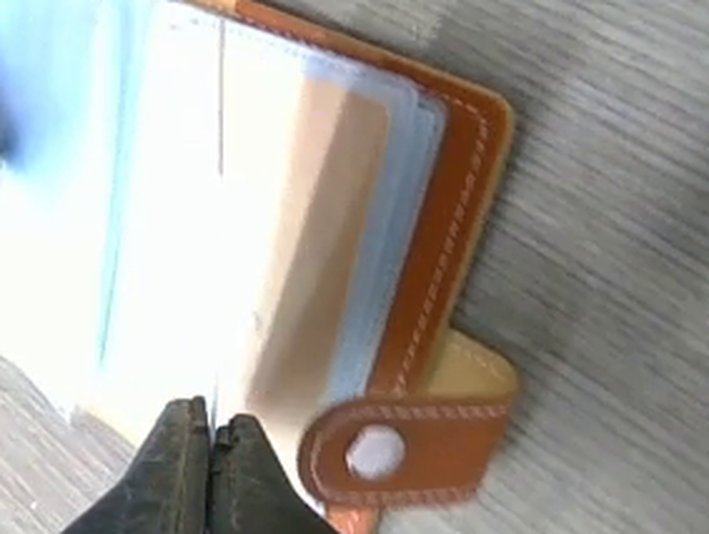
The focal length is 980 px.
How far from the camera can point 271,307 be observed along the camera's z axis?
19.0 centimetres

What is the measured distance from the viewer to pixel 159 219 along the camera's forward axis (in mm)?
201

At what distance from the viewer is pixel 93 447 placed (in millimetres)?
235

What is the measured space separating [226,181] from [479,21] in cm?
5.7

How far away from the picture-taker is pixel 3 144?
0.219m

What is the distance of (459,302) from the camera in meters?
0.175

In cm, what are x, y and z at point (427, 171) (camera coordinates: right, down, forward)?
(1.2, -1.6, 17.0)

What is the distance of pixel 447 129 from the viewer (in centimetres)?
16.7

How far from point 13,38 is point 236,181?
0.215 ft

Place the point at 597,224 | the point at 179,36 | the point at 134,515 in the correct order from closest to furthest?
1. the point at 134,515
2. the point at 597,224
3. the point at 179,36

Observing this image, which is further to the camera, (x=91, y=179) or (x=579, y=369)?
(x=91, y=179)

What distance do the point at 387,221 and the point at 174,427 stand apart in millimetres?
63

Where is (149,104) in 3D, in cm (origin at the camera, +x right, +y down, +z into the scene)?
(-4.2, -3.3, 19.7)

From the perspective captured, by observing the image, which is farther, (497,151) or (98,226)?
(98,226)

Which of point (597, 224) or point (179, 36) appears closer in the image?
point (597, 224)

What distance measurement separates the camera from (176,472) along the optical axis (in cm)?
11.0

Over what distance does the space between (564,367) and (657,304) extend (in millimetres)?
19

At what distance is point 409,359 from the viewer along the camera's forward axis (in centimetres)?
17.8

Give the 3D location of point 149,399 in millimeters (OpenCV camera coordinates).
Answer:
(-46, 29, 213)

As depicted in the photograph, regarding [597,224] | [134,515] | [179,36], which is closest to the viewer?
[134,515]

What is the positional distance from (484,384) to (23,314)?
0.385ft

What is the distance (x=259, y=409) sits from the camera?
19.6cm
